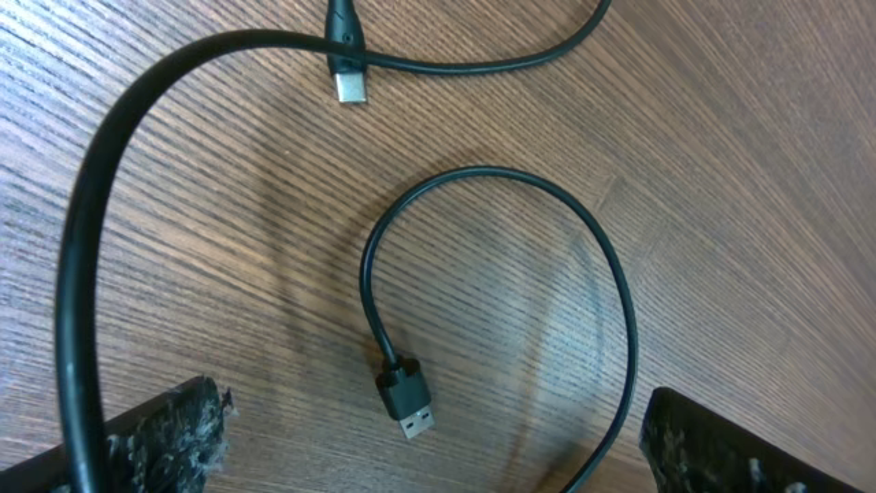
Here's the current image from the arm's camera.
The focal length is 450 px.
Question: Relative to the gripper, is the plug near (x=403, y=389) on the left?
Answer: Yes.

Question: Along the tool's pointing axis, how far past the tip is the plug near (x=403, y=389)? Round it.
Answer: 4 centimeters forward.

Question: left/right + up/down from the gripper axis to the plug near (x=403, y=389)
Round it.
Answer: 1 centimeter left, 3 centimeters down.

